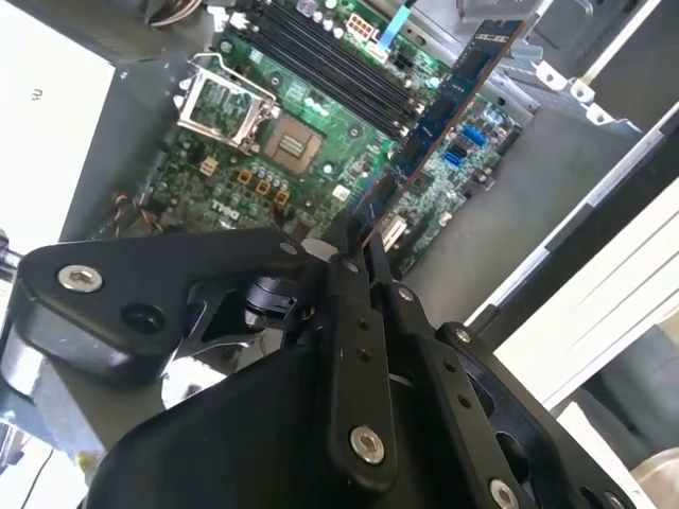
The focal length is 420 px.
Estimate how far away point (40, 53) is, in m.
0.19
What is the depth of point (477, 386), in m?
0.10
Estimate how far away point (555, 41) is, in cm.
33.2
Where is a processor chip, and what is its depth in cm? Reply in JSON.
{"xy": [293, 143], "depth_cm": 35.7}
